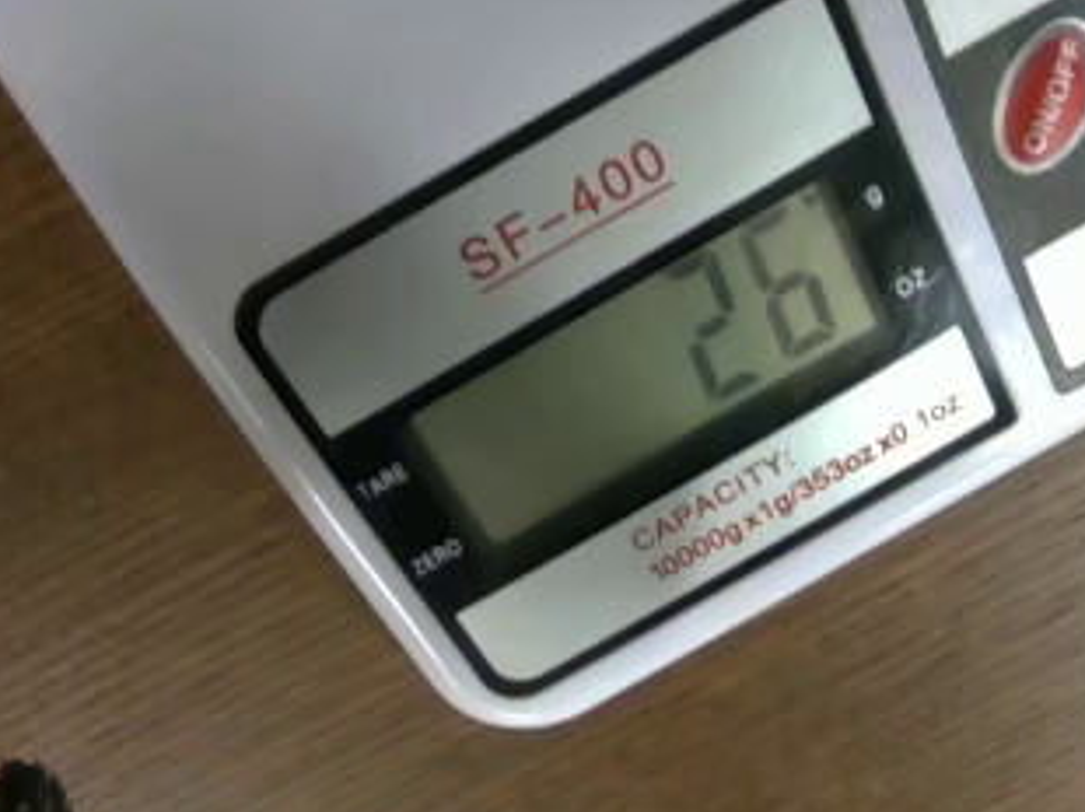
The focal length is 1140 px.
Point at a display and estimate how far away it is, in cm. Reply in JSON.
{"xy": [747, 313], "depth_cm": 12.1}
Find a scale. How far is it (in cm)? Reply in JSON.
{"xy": [684, 169], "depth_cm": 11.4}
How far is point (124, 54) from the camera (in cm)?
10.3
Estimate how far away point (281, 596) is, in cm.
14.3
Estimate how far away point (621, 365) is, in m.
0.120
